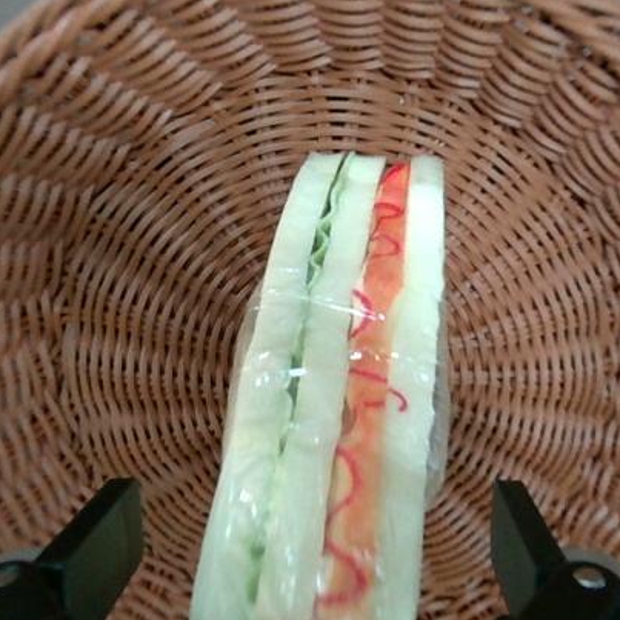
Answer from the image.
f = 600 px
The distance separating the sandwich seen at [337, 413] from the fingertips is 1.2 inches.
